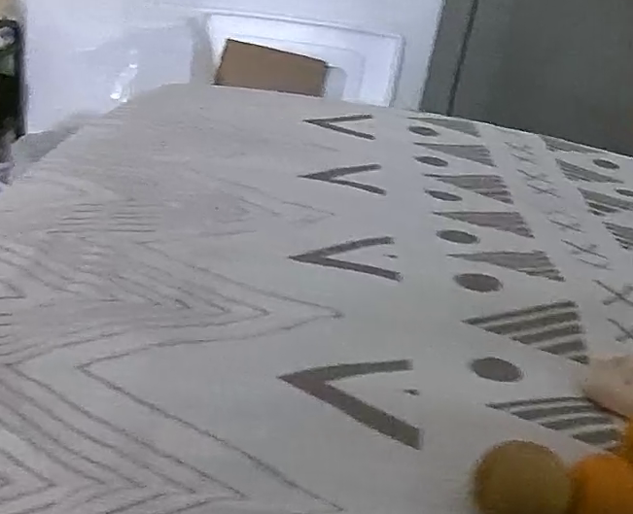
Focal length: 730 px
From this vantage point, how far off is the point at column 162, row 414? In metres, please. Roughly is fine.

0.21 m

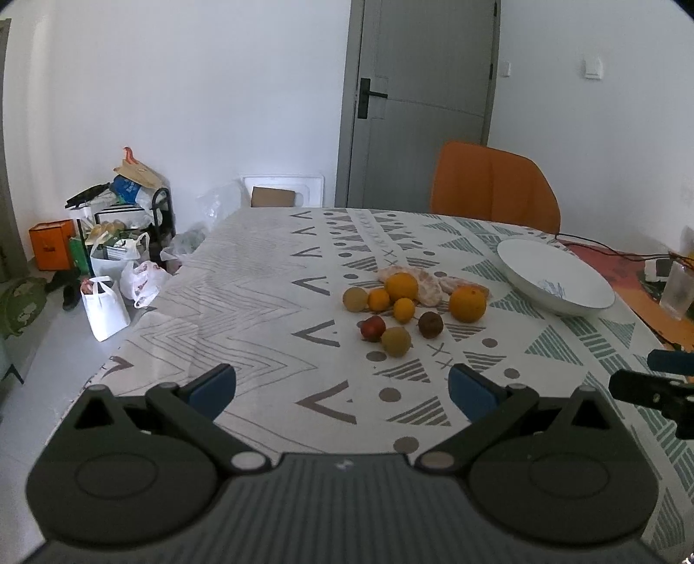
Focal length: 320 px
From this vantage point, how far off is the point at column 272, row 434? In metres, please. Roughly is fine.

0.21 m

